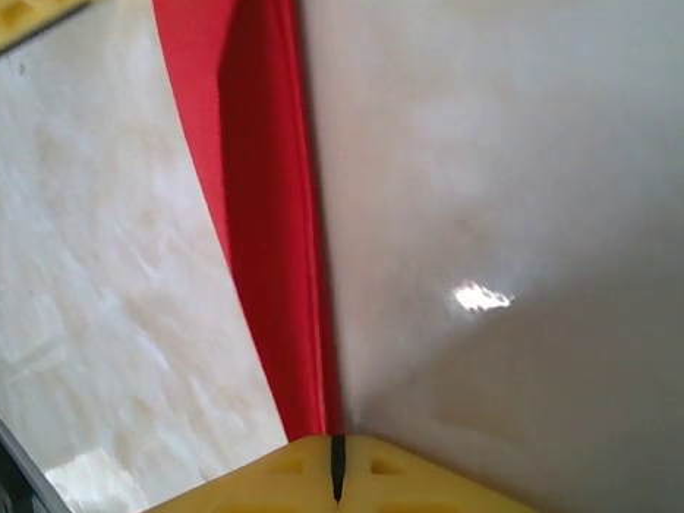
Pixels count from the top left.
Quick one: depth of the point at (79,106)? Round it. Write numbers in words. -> Fourteen centimetres.
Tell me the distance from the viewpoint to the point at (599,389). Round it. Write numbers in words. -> Six centimetres.
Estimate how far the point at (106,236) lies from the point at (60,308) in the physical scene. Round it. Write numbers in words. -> Five centimetres.
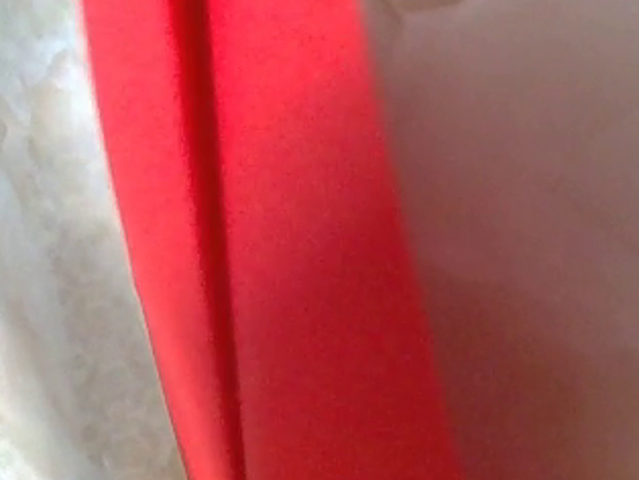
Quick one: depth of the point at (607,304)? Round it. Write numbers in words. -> Eight centimetres.
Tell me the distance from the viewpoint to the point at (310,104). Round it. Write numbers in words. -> Ten centimetres.
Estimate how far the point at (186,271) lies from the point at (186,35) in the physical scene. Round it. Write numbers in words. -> Three centimetres.
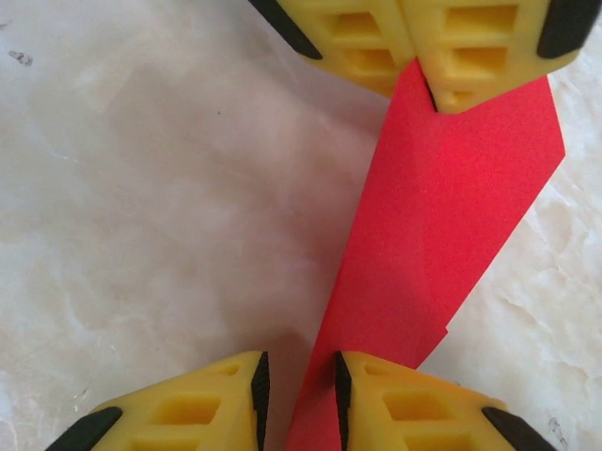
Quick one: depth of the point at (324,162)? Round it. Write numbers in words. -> Thirteen centimetres.
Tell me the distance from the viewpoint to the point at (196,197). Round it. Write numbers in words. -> Eleven centimetres.
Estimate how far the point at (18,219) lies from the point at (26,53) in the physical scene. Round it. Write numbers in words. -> Five centimetres.
